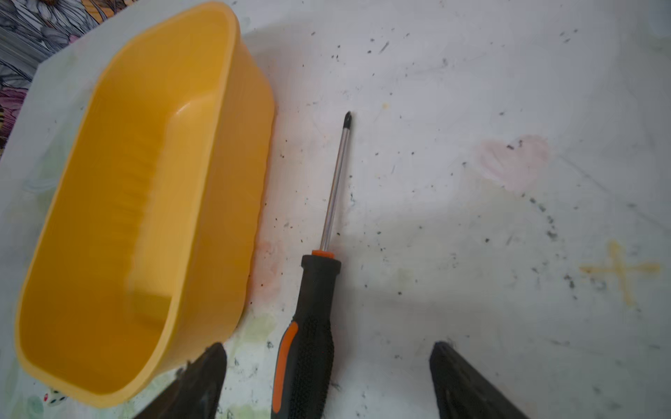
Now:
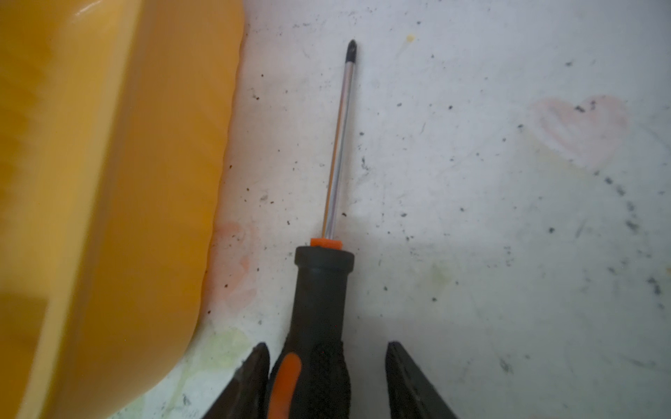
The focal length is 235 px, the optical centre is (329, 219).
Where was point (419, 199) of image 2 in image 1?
[390, 221]
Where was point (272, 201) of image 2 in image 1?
[291, 226]
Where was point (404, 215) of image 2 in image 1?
[379, 233]
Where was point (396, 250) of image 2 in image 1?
[373, 258]
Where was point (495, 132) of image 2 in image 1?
[445, 169]
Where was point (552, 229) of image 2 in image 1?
[487, 240]
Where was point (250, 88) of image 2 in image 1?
[278, 150]
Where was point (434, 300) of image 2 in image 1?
[399, 293]
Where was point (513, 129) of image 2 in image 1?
[458, 166]
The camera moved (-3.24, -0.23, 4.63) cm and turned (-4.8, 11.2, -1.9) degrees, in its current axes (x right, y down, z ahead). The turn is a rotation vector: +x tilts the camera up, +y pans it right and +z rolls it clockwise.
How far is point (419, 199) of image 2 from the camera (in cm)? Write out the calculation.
In image 1: (390, 221)
Lens distortion: small
With the camera's turn undone = (390, 221) rotated by (4.8, -11.2, 1.9) degrees = (343, 203)
Shift in x = 343 - 419 = -76 px
Pixels from centre = 343 - 329 = 14 px
Depth = (focal length * move right - pixels from centre * move ahead) / shift = (235 * (-3.24) - 14 * 4.63) / (-76) = (-761.4 - 64.82) / (-76) = -826.22 / (-76) = 10.9 cm
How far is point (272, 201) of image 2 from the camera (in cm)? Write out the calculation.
In image 1: (291, 226)
Lens distortion: small
With the camera's turn undone = (291, 226) rotated by (4.8, -11.2, 1.9) degrees = (242, 204)
Shift in x = 242 - 272 = -30 px
Pixels from centre = 242 - 329 = -87 px
Depth = (focal length * move right - pixels from centre * move ahead) / shift = (235 * (-3.24) - (-87) * 4.63) / (-30) = (-761.4 - (-402.81)) / (-30) = -358.59 / (-30) = 12.0 cm
